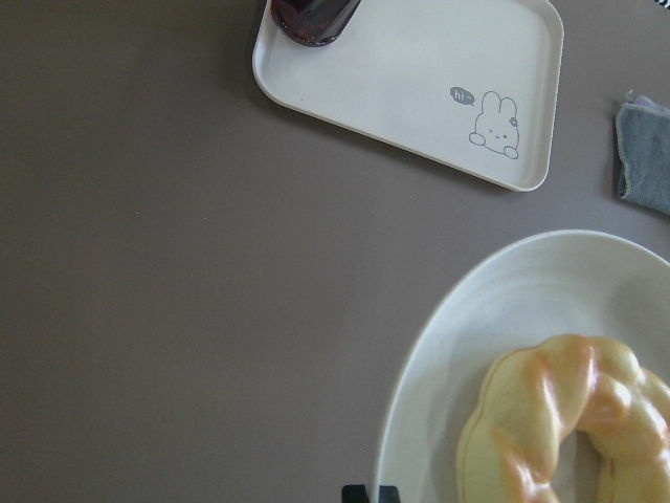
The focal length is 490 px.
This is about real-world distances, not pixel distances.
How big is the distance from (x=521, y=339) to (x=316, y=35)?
31.3cm

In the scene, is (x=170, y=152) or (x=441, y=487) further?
(x=170, y=152)

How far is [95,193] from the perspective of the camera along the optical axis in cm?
35.3

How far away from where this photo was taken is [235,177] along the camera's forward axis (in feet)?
1.279

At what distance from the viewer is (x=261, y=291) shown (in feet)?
1.266

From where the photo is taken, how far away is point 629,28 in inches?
22.73

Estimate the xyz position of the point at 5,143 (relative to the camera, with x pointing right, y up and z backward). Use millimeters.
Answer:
(-229, 77, -337)

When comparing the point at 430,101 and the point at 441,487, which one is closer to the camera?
the point at 441,487

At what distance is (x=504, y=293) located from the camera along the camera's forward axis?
19.8 cm

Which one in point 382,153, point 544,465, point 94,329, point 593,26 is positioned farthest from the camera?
point 593,26

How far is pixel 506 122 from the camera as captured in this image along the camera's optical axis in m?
0.493

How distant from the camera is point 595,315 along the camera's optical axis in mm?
215

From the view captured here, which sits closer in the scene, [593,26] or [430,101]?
[430,101]

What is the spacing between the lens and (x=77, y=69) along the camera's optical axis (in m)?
0.359

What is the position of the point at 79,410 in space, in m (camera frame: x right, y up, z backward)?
(-0.175, -0.106, -0.332)

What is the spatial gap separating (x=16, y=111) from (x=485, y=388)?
35.6 cm

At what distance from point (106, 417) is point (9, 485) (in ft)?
0.223

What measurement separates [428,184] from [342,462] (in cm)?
25.3

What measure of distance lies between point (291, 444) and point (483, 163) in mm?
311

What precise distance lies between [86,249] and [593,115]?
1.713 ft

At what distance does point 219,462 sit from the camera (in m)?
0.359

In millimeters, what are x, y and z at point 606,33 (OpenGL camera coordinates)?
(315, 257, -562)

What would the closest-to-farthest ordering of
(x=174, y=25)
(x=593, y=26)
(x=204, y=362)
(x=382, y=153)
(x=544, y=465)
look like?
(x=544, y=465) → (x=204, y=362) → (x=174, y=25) → (x=382, y=153) → (x=593, y=26)
